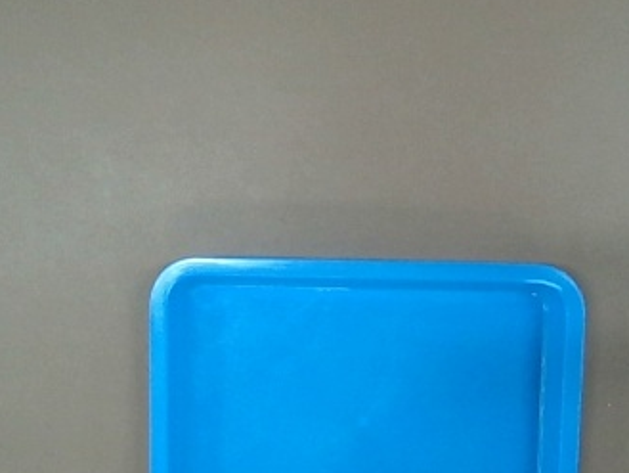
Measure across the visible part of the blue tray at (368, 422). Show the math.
Real size ≈ 33.3 cm
Edge pixels: (152, 421), (578, 433)
Size in pixels = √((578 − 152)² + (433 − 421)²) = 426 px
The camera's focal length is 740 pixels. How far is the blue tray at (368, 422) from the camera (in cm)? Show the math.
Depth = focal length × real size ÷ size in pixels = 740 × 33.3 ÷ 426 = 57.8 cm
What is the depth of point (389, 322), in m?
0.60
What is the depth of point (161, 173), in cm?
59.8
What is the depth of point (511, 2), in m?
0.58
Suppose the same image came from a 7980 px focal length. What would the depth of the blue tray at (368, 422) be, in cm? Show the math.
Depth = focal length × real size ÷ size in pixels = 7980 × 33.3 ÷ 426 = 623.8 cm
